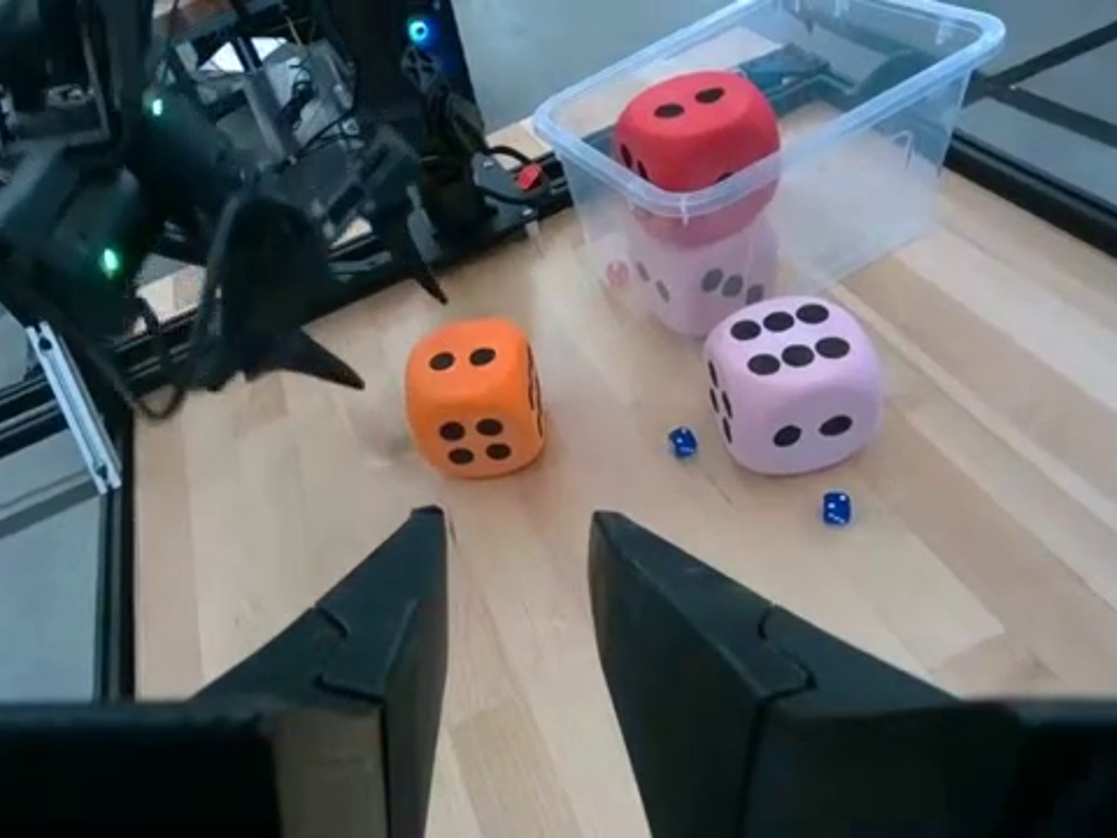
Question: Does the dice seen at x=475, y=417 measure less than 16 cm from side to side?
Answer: yes

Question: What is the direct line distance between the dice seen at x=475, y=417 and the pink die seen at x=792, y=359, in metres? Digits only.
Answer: 0.186

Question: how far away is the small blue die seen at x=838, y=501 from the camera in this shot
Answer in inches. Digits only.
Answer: 16.9

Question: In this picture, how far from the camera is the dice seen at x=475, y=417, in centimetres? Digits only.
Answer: 47.3

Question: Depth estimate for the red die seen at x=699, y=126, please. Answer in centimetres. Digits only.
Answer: 44.6

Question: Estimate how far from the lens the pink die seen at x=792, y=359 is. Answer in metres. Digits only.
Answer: 0.420

